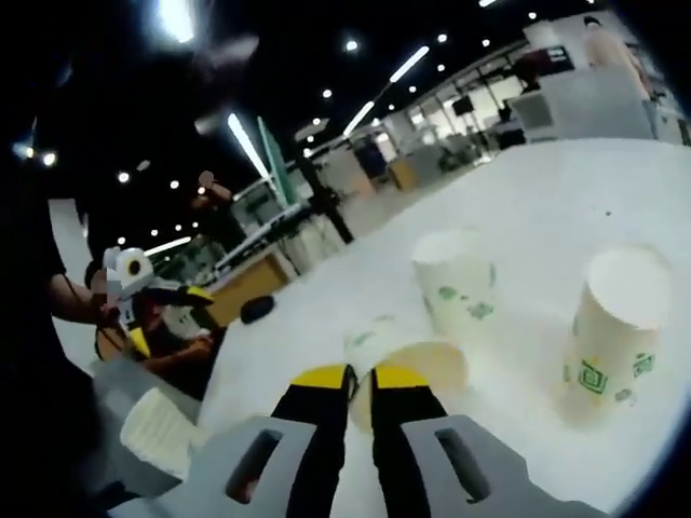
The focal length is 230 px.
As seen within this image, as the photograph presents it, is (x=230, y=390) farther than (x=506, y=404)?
Yes

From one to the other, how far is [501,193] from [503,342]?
358 millimetres

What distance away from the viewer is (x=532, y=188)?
32.3 cm

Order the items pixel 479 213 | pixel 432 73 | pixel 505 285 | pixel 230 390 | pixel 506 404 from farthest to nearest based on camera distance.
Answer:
pixel 432 73 → pixel 479 213 → pixel 230 390 → pixel 505 285 → pixel 506 404

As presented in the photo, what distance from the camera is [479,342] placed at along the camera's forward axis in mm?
153

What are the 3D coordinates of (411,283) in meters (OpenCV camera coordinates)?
(0.069, 0.026, 0.284)

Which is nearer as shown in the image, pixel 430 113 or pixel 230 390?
pixel 230 390

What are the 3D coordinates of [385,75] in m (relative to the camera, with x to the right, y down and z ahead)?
(0.582, -3.846, 3.497)

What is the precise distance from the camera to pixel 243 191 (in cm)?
512.6

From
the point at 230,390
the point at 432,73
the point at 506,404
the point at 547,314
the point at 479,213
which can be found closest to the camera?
the point at 506,404

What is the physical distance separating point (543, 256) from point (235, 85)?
73.5 centimetres

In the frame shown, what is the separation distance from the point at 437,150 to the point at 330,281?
4.819 metres

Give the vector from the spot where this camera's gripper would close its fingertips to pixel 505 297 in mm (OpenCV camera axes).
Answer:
(123, -24, 47)

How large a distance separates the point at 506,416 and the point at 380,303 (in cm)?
20.2

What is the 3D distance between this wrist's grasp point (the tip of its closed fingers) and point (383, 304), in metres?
0.147

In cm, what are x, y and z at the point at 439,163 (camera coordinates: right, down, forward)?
(175.1, -211.0, 432.7)

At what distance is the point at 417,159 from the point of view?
4.418 m

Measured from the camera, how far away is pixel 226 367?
12.47 inches

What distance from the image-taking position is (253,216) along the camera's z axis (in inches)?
211.87

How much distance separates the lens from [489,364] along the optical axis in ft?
0.433

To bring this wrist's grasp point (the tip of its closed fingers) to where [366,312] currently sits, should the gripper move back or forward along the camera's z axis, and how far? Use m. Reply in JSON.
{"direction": "forward", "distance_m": 0.150}

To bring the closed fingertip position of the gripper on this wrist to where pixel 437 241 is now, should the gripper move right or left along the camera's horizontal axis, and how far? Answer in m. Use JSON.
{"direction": "right", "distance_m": 0.045}

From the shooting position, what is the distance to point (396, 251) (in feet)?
1.301

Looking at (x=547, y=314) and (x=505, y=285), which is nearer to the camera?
(x=547, y=314)

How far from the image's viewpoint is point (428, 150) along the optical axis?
4.288m

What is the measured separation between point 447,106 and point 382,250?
523.6 cm

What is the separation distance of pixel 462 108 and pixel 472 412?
185.74 inches
